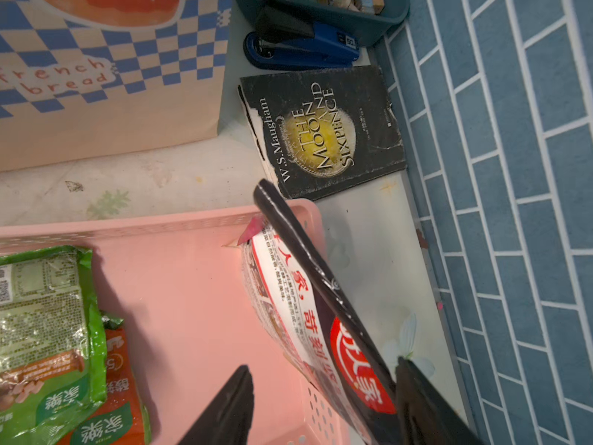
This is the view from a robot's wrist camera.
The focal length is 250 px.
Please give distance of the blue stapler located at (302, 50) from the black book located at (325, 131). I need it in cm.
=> 9.6 cm
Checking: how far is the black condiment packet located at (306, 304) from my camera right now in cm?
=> 11.4 cm
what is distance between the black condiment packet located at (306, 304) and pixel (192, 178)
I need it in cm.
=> 23.2 cm
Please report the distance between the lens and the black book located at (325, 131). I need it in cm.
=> 34.6 cm
